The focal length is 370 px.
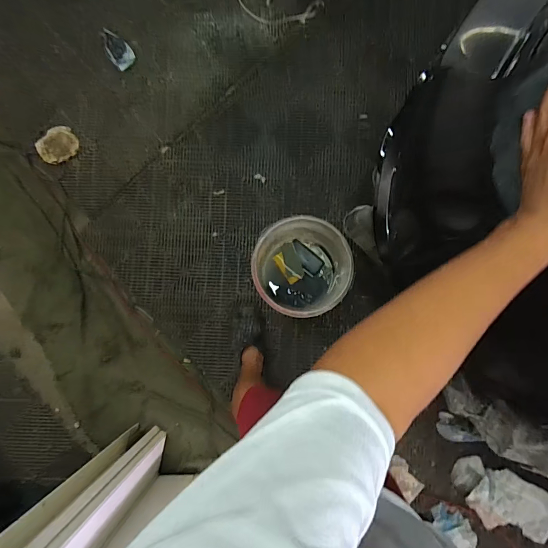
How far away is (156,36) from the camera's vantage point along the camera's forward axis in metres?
1.48

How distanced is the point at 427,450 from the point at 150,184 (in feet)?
4.71

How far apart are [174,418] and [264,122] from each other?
1.19 metres

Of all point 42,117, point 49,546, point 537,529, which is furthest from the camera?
point 42,117

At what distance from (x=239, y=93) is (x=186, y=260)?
684 millimetres

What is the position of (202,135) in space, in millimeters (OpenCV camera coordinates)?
(-277, -537, 1448)

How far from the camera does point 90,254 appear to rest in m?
1.43

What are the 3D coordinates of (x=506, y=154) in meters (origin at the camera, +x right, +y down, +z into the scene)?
(0.284, -0.147, 0.456)

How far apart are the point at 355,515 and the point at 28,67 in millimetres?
1894

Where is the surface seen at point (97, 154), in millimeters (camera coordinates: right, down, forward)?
(-690, -470, 1458)

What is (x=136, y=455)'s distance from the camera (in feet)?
3.61

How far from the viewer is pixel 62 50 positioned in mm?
1462

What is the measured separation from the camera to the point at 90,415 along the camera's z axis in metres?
1.40

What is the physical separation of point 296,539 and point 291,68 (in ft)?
5.26

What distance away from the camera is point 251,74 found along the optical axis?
1.46m

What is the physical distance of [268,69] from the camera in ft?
4.82

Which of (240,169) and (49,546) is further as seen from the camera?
(240,169)

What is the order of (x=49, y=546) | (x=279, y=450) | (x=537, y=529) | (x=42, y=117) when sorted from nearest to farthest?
(x=279, y=450), (x=49, y=546), (x=537, y=529), (x=42, y=117)

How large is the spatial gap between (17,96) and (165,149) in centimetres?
62.4

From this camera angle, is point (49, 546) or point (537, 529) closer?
point (49, 546)

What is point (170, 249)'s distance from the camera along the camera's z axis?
143.0 centimetres

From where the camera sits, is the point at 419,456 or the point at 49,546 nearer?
the point at 49,546

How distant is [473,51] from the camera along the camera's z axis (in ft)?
2.18
